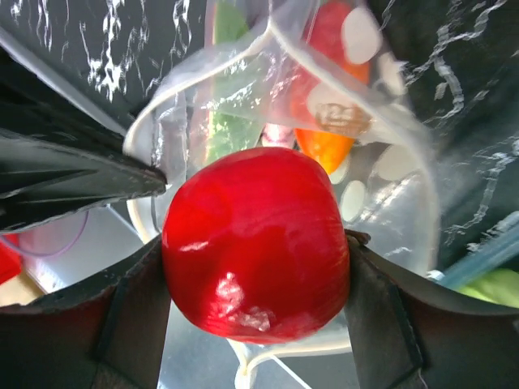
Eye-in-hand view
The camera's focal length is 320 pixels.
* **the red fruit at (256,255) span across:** 6 cm
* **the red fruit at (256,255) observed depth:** 10 cm
